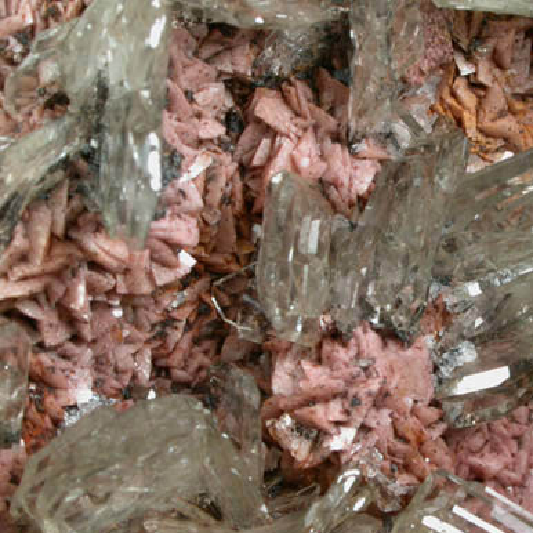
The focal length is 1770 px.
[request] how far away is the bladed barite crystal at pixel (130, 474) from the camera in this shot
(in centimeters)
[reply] Close to 8.4 centimetres.
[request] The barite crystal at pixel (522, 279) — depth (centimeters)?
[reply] It's roughly 9.2 centimetres from the lens.
